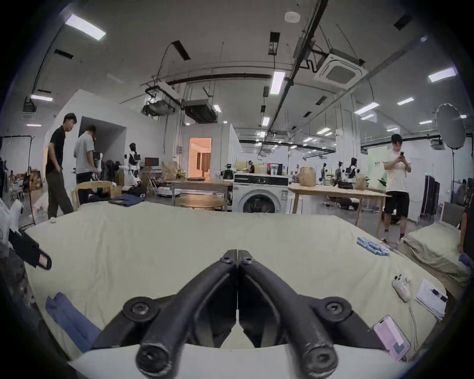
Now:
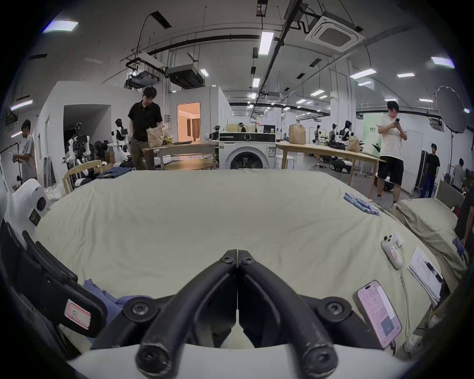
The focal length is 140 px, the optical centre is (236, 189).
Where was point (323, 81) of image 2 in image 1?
[329, 118]
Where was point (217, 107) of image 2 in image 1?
[228, 144]
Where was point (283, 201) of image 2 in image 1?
[303, 251]
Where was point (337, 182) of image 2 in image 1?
[349, 227]
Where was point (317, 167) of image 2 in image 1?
[324, 206]
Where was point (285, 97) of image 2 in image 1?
[292, 135]
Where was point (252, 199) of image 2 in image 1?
[274, 249]
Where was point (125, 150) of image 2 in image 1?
[136, 175]
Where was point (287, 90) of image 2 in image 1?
[294, 129]
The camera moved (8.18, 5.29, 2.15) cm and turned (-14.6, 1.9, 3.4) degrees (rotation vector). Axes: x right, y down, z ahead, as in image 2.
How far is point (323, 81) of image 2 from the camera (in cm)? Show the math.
In image 1: (329, 118)
Lens distortion: too large to triangulate
Estimated depth ≈ 459.0 cm
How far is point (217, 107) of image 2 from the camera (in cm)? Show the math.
In image 1: (228, 144)
Lens distortion: too large to triangulate
Estimated depth ≈ 544.4 cm
